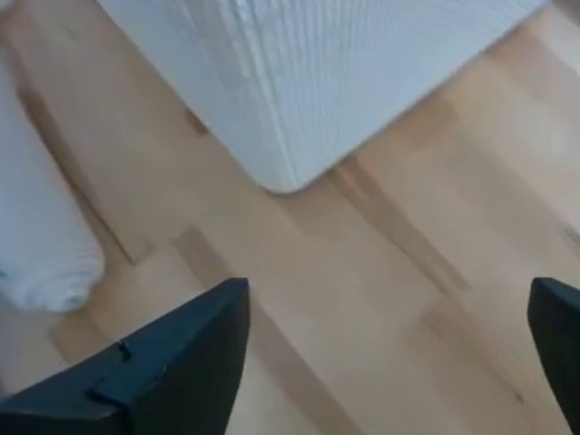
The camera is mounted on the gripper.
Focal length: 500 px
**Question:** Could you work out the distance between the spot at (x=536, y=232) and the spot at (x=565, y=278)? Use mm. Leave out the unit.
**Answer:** 32

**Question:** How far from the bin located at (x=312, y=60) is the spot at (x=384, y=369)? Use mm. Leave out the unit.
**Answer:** 174

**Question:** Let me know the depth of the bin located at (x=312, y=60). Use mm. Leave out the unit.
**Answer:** 186

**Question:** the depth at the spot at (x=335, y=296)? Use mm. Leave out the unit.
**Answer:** 291

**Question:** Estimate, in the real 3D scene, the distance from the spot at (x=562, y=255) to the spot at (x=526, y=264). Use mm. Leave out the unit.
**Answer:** 23

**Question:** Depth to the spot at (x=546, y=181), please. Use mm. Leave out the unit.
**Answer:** 299

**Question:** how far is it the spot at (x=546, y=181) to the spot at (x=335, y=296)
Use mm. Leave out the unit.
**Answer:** 152

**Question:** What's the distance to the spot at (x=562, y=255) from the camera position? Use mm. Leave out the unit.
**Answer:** 285

